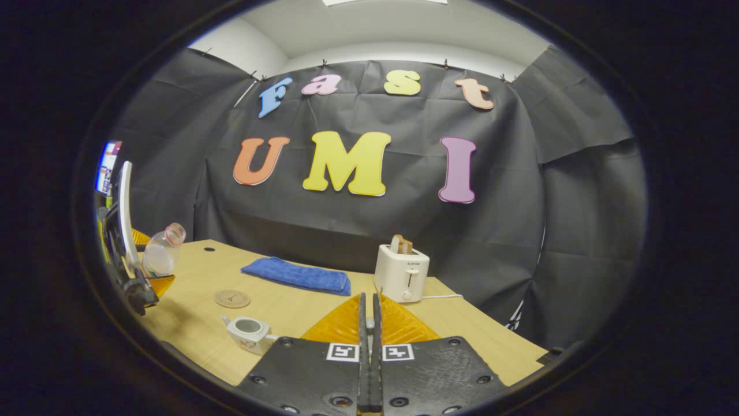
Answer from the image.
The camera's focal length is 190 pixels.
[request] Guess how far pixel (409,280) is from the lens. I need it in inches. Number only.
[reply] 18.8
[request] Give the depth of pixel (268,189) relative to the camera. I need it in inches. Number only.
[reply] 29.3
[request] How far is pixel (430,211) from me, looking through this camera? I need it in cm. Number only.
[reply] 70.8
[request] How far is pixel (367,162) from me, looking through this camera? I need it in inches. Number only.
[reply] 29.3
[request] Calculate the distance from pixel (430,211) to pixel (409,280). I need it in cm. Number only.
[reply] 34.1
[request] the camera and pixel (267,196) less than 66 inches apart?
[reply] yes
